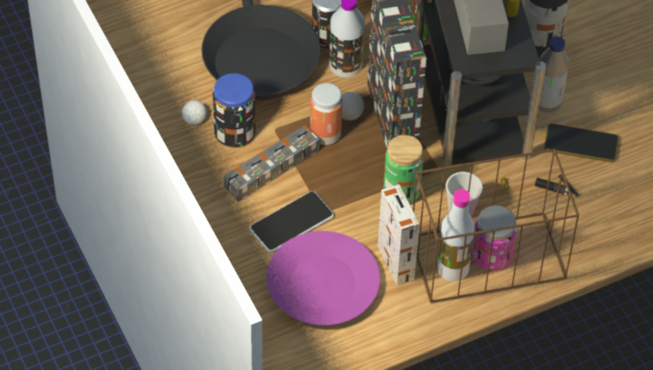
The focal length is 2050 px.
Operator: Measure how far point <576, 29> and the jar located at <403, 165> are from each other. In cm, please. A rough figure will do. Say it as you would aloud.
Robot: Sixty centimetres
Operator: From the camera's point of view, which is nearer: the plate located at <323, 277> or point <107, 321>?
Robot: The plate located at <323, 277>
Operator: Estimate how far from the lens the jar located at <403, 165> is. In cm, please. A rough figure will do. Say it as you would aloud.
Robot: Three hundred eighty-six centimetres
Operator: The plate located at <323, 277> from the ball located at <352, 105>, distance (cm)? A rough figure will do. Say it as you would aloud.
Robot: Thirty-eight centimetres
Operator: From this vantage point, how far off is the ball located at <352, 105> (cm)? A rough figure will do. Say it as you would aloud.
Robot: Four hundred five centimetres
